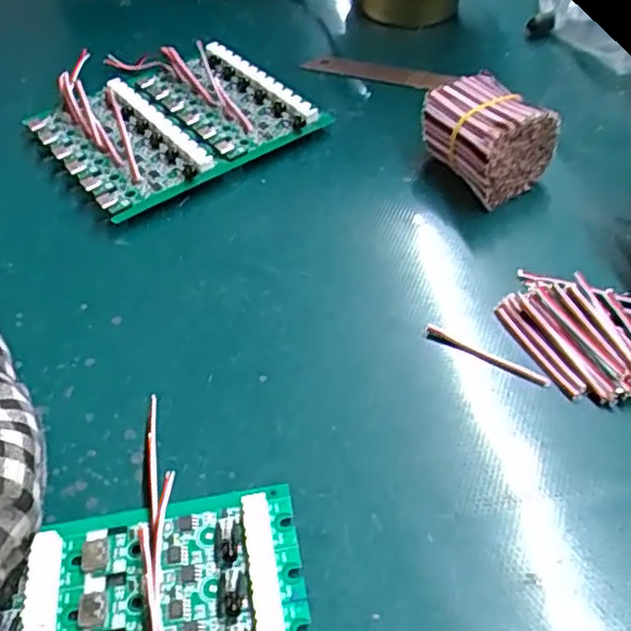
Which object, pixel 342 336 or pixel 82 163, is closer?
pixel 342 336

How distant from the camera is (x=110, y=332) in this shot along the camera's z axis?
0.27 metres

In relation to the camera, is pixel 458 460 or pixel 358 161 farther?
pixel 358 161

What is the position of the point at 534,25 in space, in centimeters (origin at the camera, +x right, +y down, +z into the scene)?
(12.9, -17.1, 39.8)

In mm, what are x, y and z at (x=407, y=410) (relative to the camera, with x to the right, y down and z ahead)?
(32, 33, 236)

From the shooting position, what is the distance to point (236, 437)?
233mm

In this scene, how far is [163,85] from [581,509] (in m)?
0.29

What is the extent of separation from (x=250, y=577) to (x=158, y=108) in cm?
24.7

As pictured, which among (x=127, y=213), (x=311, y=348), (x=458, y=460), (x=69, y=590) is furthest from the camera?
(x=127, y=213)

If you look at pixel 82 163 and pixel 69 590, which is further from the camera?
pixel 82 163

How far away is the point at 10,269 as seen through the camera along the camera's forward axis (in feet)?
0.95

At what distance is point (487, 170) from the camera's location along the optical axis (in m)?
0.28

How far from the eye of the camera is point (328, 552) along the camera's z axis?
0.20 metres

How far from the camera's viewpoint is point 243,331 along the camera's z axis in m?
0.27

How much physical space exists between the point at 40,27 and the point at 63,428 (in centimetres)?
34.1

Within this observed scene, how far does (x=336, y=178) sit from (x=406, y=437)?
0.15 m

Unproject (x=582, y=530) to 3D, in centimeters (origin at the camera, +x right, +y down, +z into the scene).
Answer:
(8.1, 6.5, 20.6)

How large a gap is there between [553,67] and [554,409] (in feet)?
0.83

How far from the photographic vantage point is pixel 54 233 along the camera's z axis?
30.8 centimetres

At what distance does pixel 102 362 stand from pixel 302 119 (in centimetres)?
15.8

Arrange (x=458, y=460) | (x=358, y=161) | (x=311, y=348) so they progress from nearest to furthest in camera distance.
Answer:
(x=458, y=460)
(x=311, y=348)
(x=358, y=161)

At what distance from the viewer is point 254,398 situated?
24.4 centimetres

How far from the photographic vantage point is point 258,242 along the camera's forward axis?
30.0 cm
